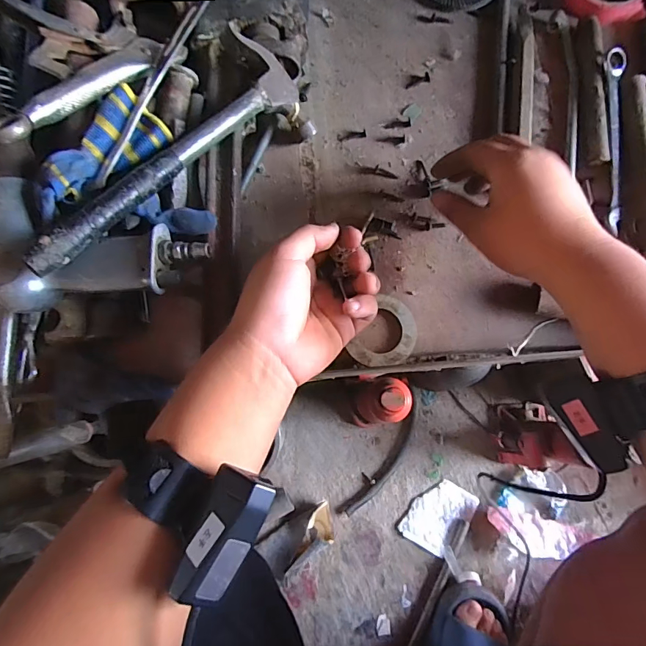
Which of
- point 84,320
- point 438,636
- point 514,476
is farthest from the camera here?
point 514,476

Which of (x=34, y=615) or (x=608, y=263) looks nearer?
(x=34, y=615)

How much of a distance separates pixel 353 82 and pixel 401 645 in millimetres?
782

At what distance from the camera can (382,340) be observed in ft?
1.286

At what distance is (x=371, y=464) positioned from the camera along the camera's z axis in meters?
0.691

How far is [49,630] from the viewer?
0.214 m

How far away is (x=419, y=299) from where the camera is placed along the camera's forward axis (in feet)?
1.319

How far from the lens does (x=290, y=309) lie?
287 mm

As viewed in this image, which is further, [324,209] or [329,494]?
[329,494]

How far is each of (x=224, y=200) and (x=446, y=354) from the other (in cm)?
25.2

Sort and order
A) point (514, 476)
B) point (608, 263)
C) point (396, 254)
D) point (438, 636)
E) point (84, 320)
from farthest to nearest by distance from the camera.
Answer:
point (514, 476)
point (438, 636)
point (396, 254)
point (84, 320)
point (608, 263)

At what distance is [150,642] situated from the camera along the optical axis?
0.226 meters

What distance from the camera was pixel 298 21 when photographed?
422mm

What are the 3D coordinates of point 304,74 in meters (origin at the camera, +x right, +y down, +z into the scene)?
(-0.021, -0.273, 0.459)

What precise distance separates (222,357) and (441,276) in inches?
9.38

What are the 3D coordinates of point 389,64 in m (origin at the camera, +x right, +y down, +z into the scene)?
(0.075, -0.290, 0.468)

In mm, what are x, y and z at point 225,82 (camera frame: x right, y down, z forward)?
(-96, -238, 413)

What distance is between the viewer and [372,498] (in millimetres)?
681

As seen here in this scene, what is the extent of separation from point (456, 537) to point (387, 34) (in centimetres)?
71.8

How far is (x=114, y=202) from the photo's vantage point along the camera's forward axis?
318 millimetres

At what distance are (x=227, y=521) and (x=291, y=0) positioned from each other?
468mm

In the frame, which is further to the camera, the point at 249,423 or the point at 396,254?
the point at 396,254

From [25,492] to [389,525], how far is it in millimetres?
564
